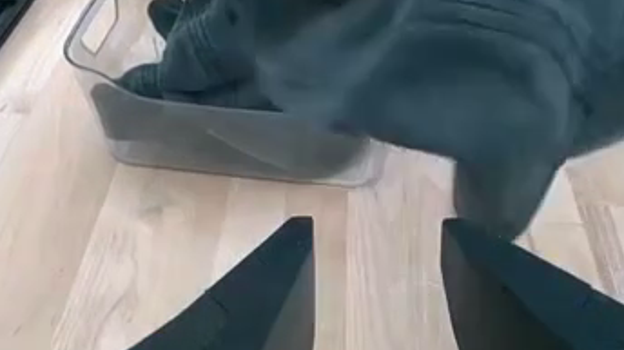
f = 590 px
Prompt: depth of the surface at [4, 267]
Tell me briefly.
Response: Somewhere near 41.5cm.

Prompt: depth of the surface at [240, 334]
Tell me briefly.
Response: Somewhere near 6.6cm.

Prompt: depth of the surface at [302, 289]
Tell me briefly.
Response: Somewhere near 8.6cm.

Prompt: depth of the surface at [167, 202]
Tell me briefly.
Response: Somewhere near 46.1cm.

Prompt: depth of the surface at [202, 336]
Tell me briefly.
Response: Somewhere near 6.6cm.

